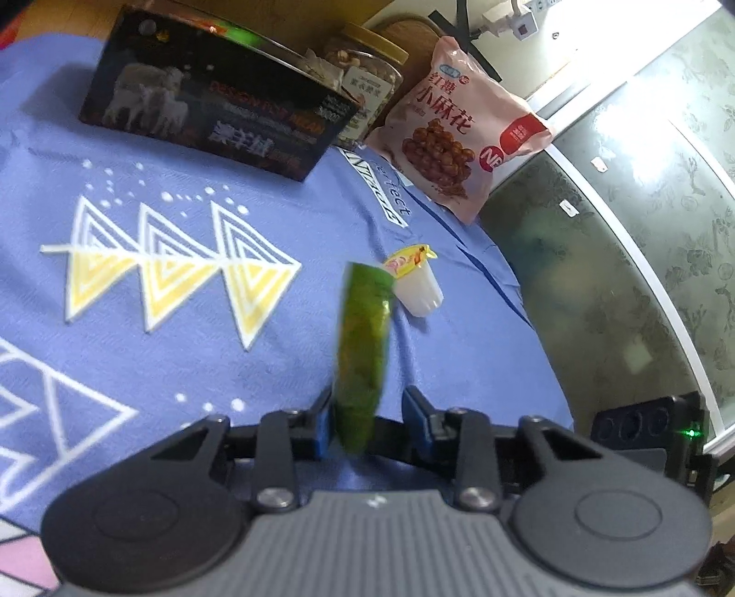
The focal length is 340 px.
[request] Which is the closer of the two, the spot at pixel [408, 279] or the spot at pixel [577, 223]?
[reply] the spot at pixel [408, 279]
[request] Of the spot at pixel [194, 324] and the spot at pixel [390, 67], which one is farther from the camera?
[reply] The spot at pixel [390, 67] is farther.
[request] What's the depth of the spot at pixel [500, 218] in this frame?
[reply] Roughly 66.9 cm.
